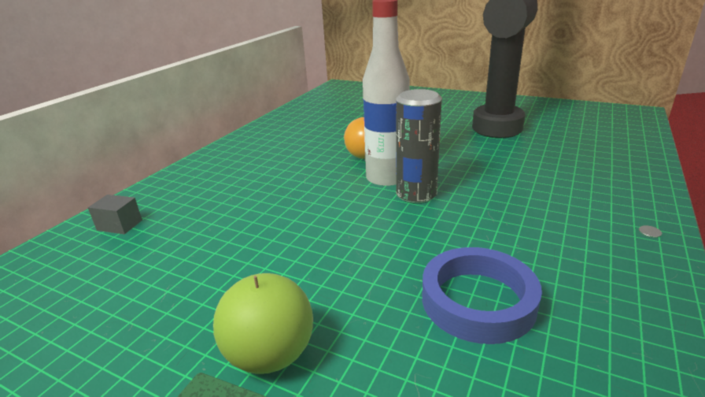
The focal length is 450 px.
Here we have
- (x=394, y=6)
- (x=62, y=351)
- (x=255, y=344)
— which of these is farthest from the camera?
(x=394, y=6)

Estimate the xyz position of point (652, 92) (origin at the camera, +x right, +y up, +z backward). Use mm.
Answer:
(554, 195, -829)

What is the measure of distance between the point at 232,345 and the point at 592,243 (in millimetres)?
383

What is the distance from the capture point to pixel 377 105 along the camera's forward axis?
564 millimetres

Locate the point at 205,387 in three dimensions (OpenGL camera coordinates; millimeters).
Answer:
(-100, -129, -308)

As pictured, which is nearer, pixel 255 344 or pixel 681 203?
pixel 255 344

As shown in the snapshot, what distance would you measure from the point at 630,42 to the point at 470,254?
63.2 cm

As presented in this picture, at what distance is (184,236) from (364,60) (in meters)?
0.682

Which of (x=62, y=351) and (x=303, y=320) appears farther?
(x=62, y=351)

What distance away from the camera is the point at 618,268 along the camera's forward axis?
0.444 m

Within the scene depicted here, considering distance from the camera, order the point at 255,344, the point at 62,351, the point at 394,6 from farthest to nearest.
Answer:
the point at 394,6 → the point at 62,351 → the point at 255,344

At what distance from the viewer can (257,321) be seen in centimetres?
31.8

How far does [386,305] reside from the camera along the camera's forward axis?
414mm

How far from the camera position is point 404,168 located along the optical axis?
0.550 metres

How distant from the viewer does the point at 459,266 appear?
439 millimetres

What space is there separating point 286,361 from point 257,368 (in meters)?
0.021

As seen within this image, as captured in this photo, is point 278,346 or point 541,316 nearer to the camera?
point 278,346

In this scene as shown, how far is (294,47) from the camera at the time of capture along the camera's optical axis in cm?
110.2

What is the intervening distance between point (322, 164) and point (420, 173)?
19.3 cm

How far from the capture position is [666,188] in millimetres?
574

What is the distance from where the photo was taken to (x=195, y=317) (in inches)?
16.26

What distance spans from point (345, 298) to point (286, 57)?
2.623 feet

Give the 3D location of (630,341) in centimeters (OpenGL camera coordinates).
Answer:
(22.6, -11.6, -36.4)
